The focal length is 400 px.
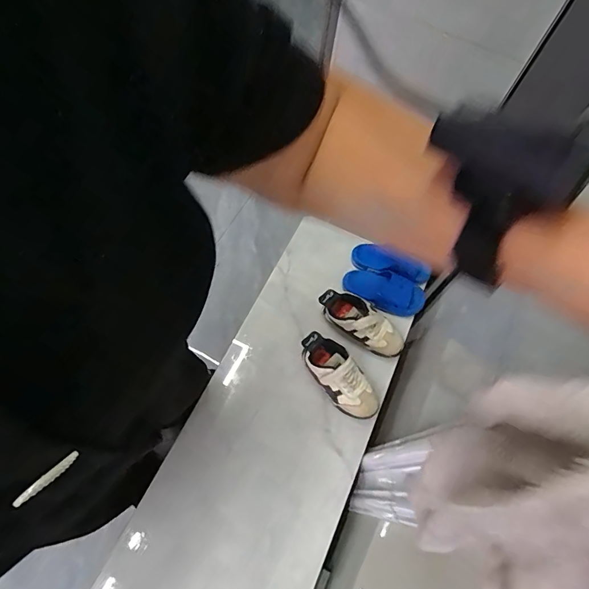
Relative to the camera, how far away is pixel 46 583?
39.60 inches

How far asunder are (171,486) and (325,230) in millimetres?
603

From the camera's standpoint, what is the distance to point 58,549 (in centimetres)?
104.9

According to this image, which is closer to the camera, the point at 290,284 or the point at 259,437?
the point at 259,437

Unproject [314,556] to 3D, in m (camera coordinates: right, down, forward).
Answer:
(0.034, 0.438, 0.675)

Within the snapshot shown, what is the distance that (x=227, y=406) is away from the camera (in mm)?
801

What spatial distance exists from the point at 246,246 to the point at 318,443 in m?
0.772

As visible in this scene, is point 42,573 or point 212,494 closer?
point 212,494

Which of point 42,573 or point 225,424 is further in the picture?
point 42,573

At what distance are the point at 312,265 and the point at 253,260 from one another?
1.659 ft

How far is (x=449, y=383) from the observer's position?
2.625 feet

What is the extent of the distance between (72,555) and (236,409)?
68.4 cm

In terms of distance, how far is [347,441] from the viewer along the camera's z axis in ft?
2.502

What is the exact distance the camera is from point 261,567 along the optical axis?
0.675 meters

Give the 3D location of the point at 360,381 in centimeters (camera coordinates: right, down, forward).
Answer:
(12.4, 16.4, 75.7)

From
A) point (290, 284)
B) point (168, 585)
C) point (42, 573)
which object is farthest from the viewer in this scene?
point (42, 573)

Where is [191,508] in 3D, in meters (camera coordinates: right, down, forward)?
(-0.184, 0.380, 0.717)

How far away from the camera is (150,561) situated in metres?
0.678

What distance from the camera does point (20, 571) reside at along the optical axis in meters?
1.015

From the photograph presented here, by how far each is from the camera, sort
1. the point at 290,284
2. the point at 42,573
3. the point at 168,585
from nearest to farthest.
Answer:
1. the point at 168,585
2. the point at 290,284
3. the point at 42,573

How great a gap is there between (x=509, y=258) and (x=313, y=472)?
2.133 ft

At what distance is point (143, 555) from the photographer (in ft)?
2.238

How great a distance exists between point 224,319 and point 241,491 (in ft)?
2.140
